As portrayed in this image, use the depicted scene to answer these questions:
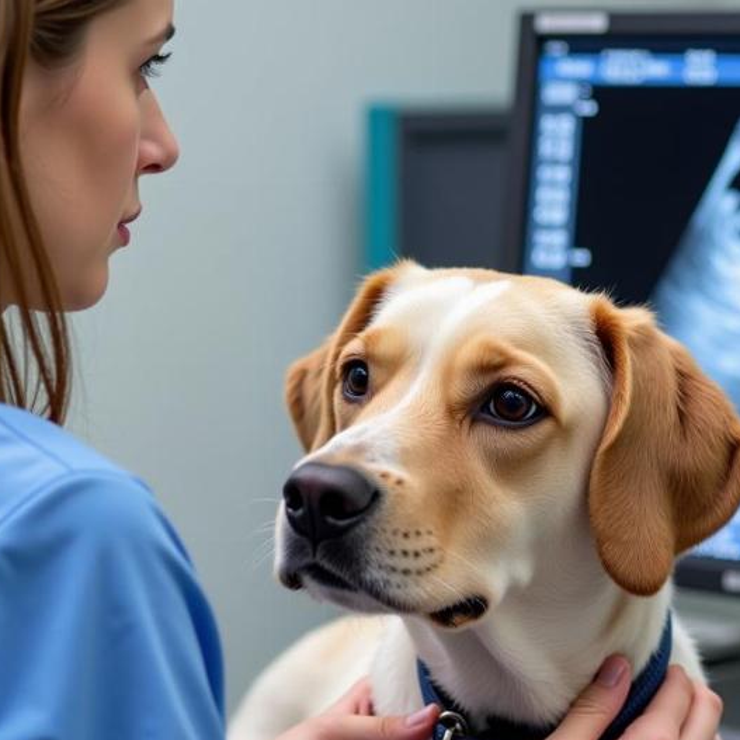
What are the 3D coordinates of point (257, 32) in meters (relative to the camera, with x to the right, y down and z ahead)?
(-0.12, -0.36, 1.95)

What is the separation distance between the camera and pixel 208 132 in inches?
75.2

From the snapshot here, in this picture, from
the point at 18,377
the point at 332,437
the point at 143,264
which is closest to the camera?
the point at 18,377

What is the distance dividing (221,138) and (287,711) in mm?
729

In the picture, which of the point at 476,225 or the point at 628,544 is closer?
the point at 628,544

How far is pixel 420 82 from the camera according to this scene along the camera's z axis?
2.18 m

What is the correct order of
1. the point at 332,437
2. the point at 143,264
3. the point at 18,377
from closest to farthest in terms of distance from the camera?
the point at 18,377, the point at 332,437, the point at 143,264

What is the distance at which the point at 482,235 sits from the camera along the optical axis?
2089mm

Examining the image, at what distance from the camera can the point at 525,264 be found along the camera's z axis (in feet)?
5.00

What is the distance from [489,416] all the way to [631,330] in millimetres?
95

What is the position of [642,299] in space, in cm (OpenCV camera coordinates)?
(22, -6, 150)

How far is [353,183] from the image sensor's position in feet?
6.91

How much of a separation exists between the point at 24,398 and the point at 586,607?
33 cm

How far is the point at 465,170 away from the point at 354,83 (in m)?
0.16

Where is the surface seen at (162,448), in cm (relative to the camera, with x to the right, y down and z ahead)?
(-22, 8, 192)

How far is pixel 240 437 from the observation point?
2.01m

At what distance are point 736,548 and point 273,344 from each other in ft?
2.39

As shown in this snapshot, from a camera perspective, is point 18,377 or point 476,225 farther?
point 476,225

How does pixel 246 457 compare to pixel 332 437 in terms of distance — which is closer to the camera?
pixel 332 437

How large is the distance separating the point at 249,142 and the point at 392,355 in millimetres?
965

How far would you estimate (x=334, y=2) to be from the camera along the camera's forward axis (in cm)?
205

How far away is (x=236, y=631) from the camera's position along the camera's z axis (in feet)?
6.57

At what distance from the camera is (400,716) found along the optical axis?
1036 millimetres
